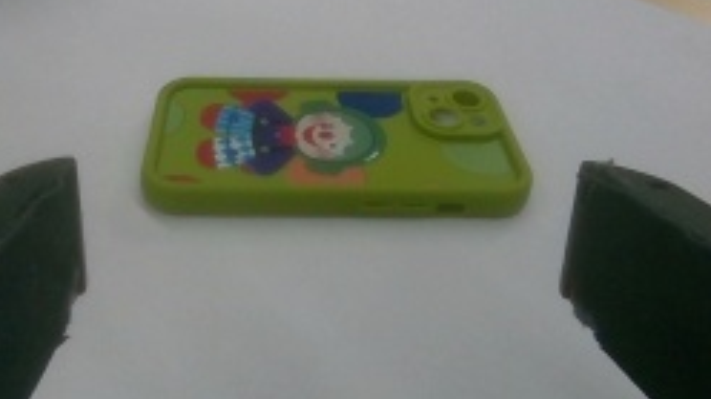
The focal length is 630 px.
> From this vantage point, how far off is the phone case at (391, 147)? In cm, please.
25.2 centimetres.
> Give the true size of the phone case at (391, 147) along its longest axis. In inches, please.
5.8 inches.
